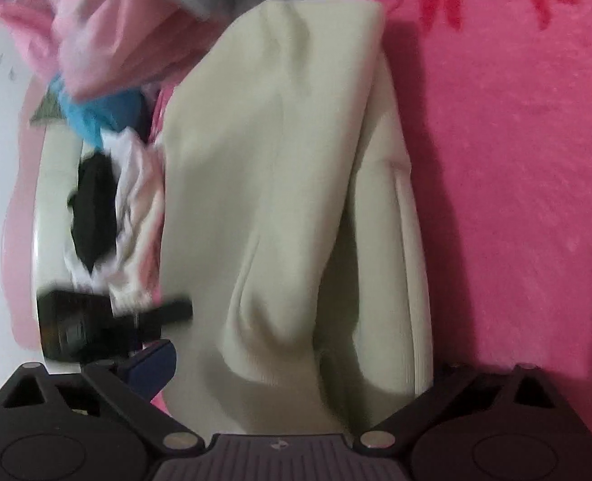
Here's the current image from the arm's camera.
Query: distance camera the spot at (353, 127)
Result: Close to 10.1 cm.
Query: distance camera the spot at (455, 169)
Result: Close to 10.7 cm.
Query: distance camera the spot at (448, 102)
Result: Close to 10.8 cm.
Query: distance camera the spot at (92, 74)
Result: Close to 20.4 cm.
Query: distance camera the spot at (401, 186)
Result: Close to 9.8 cm.
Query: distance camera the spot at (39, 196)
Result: Close to 107.2 cm.
